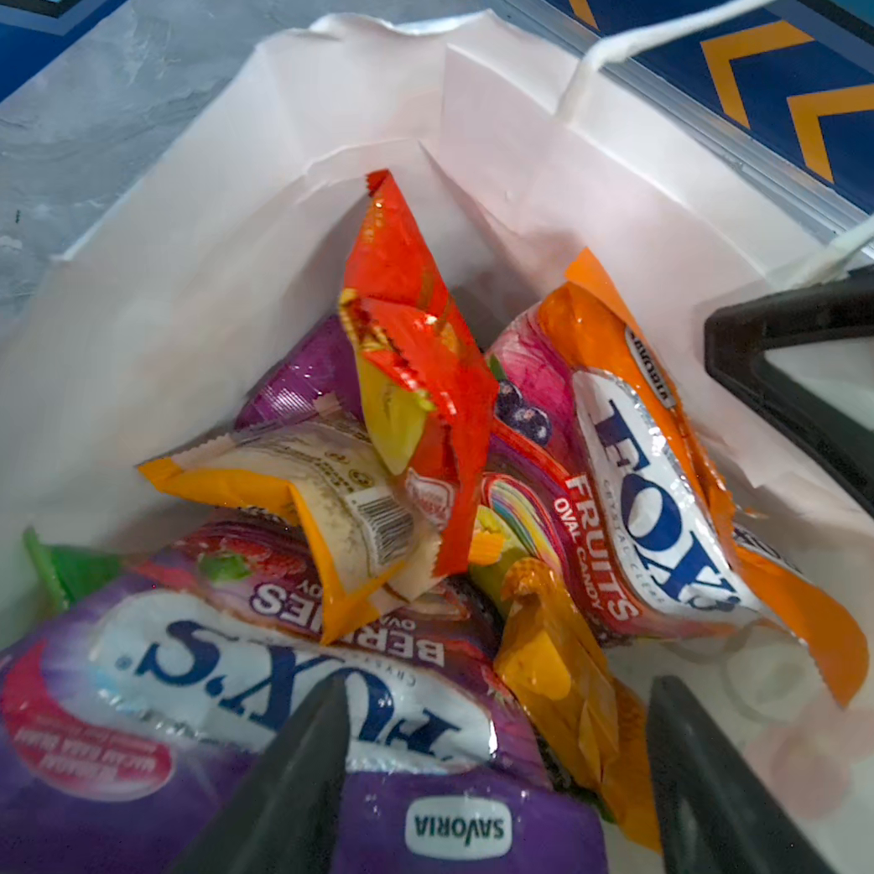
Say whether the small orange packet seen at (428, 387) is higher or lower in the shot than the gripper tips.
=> In the shot, the small orange packet seen at (428, 387) appears higher than the gripper tips.
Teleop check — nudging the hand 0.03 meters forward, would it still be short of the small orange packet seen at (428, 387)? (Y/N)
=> Y
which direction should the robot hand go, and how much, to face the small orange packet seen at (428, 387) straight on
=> The horizontal and vertical correction to target the small orange packet seen at (428, 387) is 0.017 meters to the left and 0.025 meters up.
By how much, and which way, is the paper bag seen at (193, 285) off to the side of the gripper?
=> Compared with the fingertips, the paper bag sits off to the side by 0.080 meters to the left.
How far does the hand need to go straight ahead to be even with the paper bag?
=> Depth-wise, along the approach, the paper bag lies in front of the fingers by 0.086 meters.
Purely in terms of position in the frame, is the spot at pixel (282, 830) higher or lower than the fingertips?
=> The spot at pixel (282, 830) is lower in the frame.
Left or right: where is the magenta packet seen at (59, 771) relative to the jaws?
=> The lateral correction needed for the magenta packet seen at (59, 771) is to the left.
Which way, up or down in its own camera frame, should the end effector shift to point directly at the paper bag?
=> The gripper, to aim squarely at the paper bag, must move in the image up.
